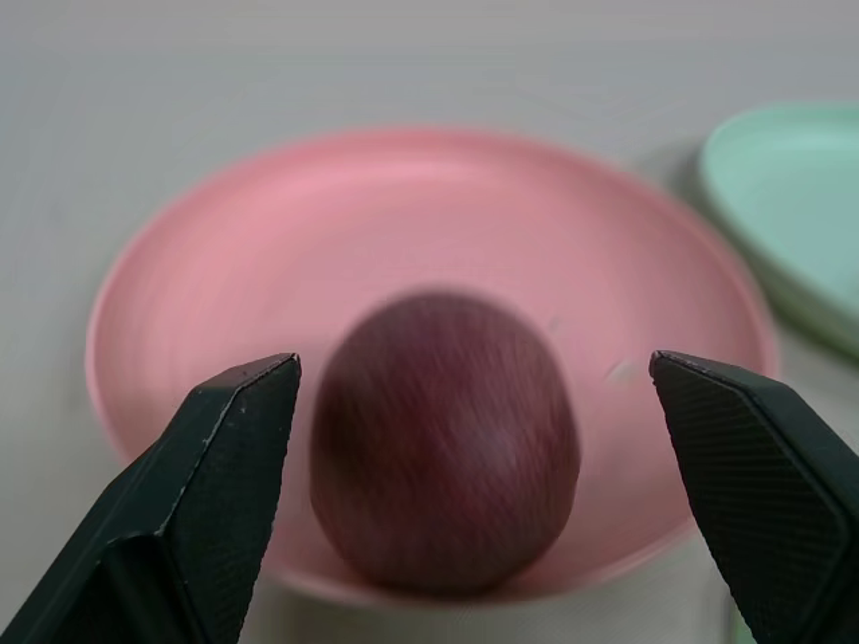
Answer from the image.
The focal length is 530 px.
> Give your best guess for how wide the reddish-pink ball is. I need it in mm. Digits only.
52
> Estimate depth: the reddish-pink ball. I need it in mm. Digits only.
89
